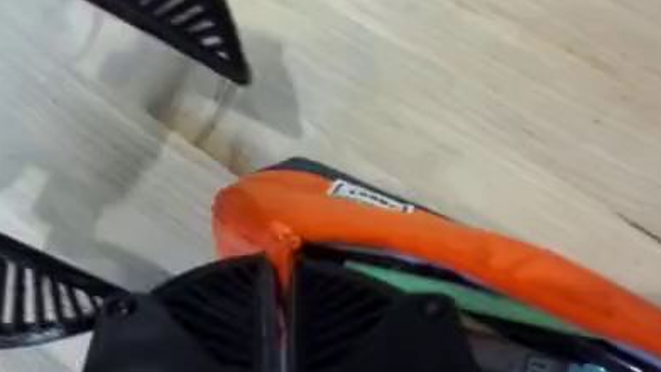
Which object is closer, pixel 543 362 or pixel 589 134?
pixel 543 362

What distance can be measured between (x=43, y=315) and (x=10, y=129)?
0.597 ft

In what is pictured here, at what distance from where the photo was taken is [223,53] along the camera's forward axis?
0.240 m

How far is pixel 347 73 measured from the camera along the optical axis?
0.336 meters

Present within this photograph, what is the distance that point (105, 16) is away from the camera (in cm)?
35.7

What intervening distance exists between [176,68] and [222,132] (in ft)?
0.157

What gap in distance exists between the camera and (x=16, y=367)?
1.044 ft

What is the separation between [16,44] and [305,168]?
0.648ft

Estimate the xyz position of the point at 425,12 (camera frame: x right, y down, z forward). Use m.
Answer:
(0.049, -0.092, 0.338)

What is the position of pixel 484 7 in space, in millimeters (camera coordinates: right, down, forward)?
(79, -93, 336)

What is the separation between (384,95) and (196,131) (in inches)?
4.05

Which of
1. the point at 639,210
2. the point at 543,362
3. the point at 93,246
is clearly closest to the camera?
the point at 543,362

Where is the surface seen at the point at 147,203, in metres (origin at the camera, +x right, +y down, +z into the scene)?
(-0.100, 0.010, 0.331)

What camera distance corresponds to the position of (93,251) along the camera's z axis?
328 millimetres

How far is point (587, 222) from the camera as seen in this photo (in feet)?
1.011

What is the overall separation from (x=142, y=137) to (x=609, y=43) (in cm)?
24.7

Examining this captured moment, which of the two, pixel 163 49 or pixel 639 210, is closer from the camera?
pixel 639 210

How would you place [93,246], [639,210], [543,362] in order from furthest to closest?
[93,246], [639,210], [543,362]

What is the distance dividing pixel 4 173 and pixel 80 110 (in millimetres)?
57

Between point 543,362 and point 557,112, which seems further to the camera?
point 557,112

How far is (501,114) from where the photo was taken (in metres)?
0.323

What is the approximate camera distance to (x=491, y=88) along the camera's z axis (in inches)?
12.84

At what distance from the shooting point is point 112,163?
337 millimetres
